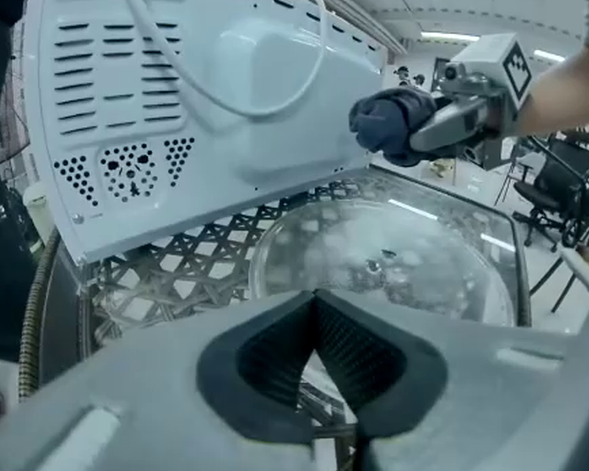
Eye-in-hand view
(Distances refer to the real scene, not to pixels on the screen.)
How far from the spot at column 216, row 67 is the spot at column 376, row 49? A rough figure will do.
28 cm
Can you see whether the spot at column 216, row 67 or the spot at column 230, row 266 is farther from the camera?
The spot at column 230, row 266
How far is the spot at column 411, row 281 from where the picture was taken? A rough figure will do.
19 cm
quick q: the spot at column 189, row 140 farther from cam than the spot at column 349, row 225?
No
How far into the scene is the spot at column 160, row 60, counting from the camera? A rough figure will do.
10 cm
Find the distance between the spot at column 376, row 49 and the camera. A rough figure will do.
23 cm
